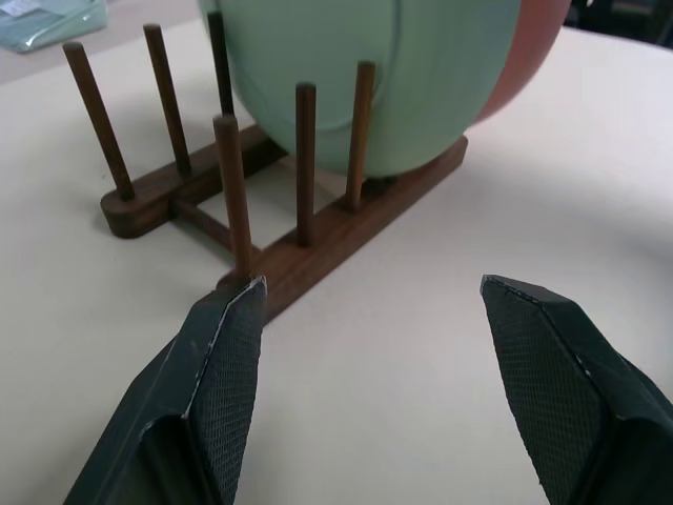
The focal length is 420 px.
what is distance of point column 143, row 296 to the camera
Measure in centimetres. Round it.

19

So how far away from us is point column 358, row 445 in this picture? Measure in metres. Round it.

0.15

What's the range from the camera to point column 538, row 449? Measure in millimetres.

76

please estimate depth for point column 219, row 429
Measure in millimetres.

66

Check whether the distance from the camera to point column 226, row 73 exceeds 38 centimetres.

No

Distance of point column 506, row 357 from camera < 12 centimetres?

Yes

